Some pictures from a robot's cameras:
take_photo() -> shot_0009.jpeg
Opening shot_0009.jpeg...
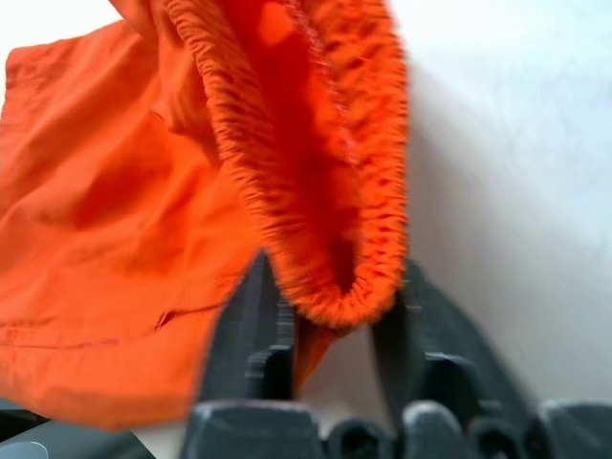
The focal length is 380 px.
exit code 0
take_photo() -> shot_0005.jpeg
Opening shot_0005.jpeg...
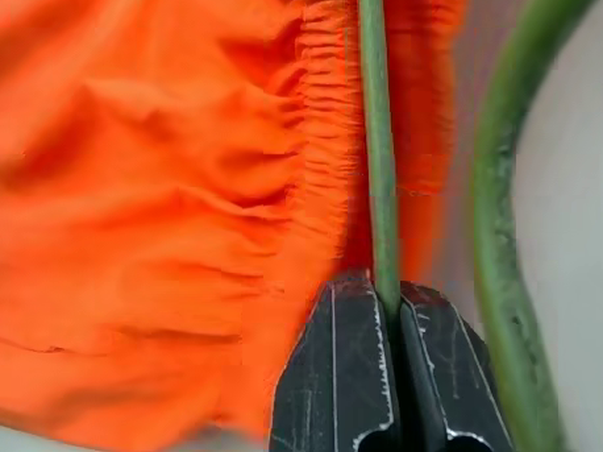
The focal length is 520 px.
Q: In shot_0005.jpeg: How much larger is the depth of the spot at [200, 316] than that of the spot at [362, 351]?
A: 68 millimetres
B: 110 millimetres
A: A: 68 millimetres
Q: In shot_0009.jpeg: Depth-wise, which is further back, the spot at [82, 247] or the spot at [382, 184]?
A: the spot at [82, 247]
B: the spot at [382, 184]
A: A: the spot at [82, 247]
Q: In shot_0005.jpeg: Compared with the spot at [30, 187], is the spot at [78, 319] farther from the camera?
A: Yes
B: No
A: B: No
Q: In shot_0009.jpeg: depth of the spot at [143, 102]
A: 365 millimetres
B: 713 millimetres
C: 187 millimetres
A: C: 187 millimetres
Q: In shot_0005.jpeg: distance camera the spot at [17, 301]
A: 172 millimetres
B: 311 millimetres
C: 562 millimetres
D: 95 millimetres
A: A: 172 millimetres
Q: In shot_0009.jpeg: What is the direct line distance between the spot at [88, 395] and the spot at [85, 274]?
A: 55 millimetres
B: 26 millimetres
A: A: 55 millimetres
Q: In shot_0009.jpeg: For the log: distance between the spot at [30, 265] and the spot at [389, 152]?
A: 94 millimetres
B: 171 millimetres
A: B: 171 millimetres
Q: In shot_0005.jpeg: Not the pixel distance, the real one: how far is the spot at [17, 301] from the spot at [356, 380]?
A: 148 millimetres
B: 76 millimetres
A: A: 148 millimetres
